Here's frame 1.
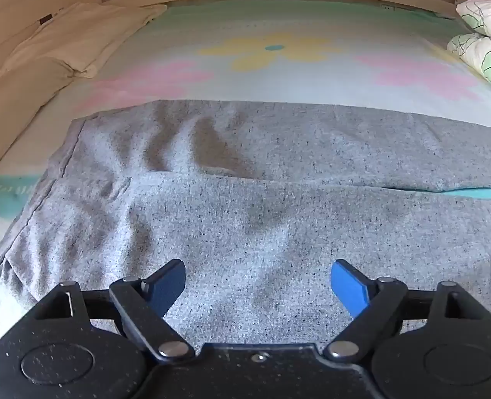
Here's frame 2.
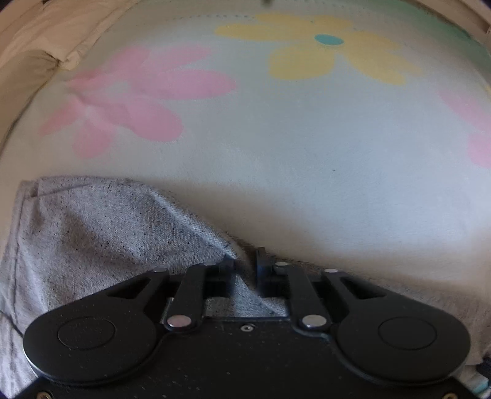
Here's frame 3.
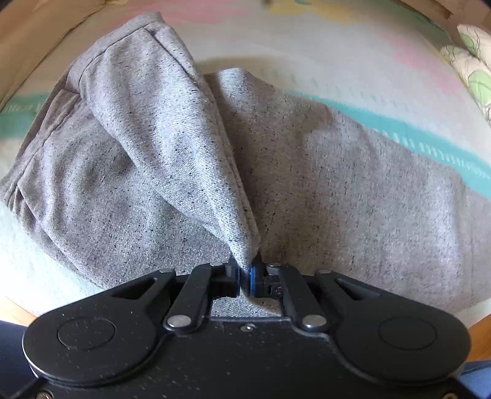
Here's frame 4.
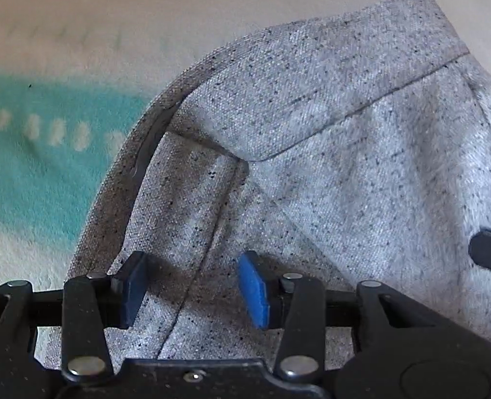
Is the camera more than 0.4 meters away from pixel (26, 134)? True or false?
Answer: False
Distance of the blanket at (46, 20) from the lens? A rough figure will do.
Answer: I'd say 0.20 meters.
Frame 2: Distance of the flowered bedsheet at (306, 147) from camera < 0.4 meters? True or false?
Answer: True
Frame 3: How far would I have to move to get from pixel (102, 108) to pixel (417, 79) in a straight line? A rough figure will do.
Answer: That's roughly 0.57 meters.
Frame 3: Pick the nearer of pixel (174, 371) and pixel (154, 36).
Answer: Pixel (174, 371) is nearer the lens.
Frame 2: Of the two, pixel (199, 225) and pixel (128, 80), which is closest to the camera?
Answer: Pixel (199, 225) is nearer.
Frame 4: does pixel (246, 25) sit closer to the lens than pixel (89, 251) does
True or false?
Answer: False
